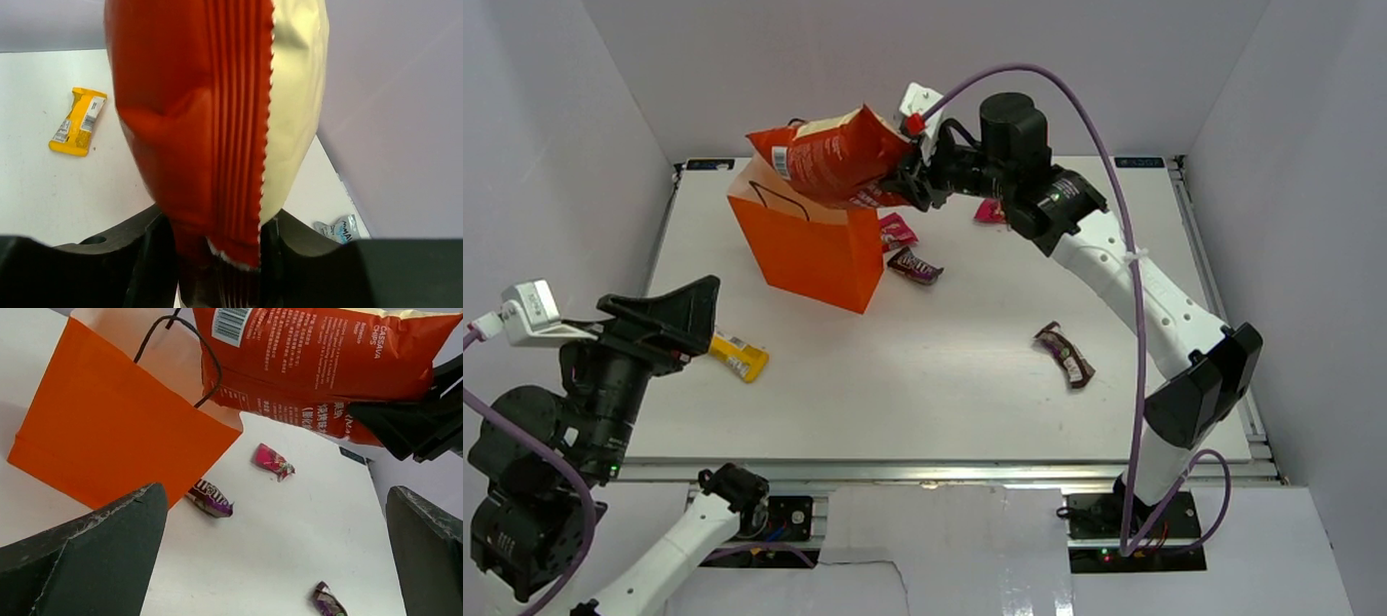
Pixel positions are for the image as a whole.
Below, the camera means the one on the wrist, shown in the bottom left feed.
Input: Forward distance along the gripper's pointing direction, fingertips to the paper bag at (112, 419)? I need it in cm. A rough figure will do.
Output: about 23 centimetres
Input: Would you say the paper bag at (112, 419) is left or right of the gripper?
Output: left
